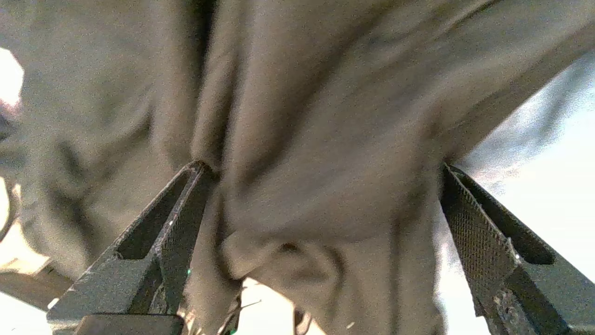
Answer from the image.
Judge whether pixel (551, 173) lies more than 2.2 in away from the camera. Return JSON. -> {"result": true}
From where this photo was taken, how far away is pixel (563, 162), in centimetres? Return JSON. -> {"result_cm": 10.2}
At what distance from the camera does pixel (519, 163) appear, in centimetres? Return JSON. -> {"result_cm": 10.6}
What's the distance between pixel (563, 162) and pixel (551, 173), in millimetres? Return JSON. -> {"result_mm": 5}
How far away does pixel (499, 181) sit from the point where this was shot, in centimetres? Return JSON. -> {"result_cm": 11.0}
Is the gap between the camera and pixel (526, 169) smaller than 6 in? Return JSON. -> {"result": true}
